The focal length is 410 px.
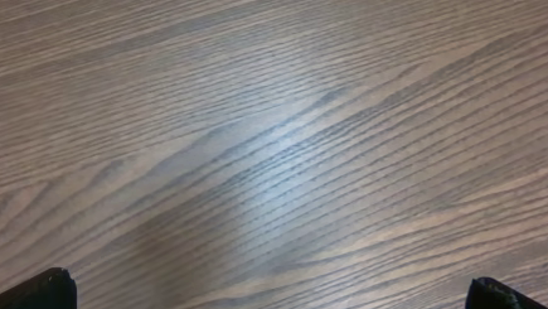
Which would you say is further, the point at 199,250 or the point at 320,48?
the point at 320,48

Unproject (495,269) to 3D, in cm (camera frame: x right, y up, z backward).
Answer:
(18.2, -9.4, -33.4)

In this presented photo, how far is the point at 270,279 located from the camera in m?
0.32

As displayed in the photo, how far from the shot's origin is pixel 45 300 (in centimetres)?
8.4

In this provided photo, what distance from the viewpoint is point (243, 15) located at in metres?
0.34

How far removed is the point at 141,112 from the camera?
32.3cm

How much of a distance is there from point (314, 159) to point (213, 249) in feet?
0.35

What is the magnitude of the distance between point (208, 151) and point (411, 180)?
0.547 feet

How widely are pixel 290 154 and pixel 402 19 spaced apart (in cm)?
15.5

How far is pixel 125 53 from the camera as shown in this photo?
327 mm

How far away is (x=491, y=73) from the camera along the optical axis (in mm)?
354

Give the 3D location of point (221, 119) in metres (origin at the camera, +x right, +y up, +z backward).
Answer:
(-0.042, 0.028, -0.328)

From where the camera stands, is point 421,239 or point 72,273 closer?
point 72,273

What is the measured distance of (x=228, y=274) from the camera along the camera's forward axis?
1.032 ft

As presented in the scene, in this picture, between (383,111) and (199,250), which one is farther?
(383,111)

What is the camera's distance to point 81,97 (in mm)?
320

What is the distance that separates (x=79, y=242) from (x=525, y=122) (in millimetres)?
379

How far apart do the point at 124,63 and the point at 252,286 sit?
0.666ft

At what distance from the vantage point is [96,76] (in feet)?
1.06

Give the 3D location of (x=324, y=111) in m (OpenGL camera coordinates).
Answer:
(0.041, 0.035, -0.337)

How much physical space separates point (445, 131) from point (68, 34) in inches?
12.57
